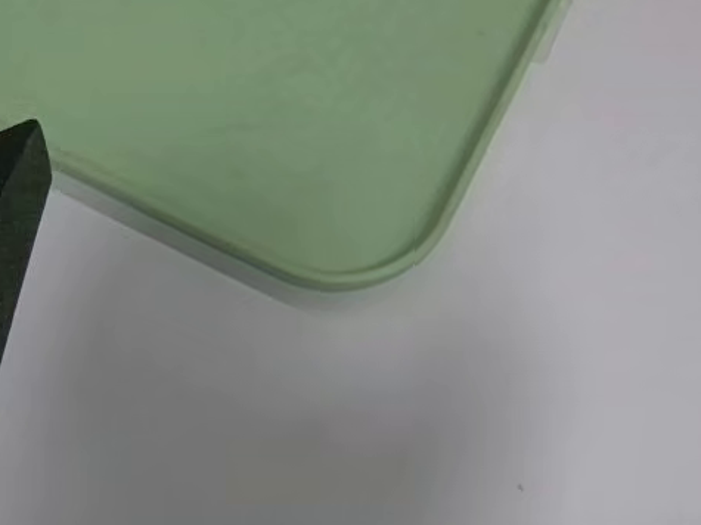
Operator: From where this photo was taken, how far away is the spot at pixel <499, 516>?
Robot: Around 9.9 inches.
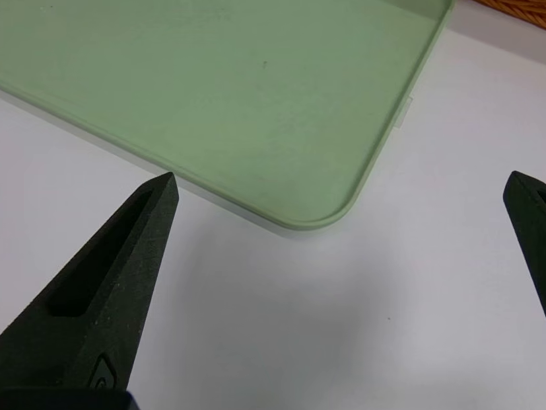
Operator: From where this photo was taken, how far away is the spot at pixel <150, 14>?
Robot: Around 13.8 inches.
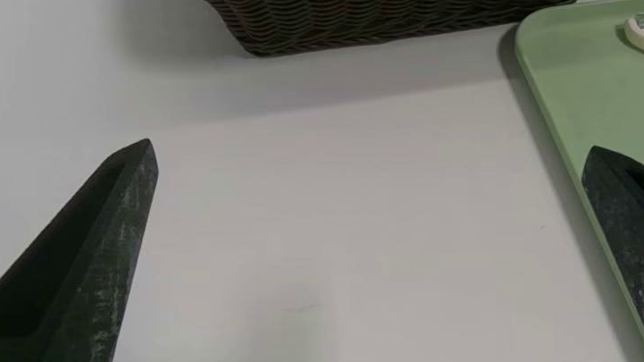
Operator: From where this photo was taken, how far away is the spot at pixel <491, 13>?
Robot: Around 14.6 inches.
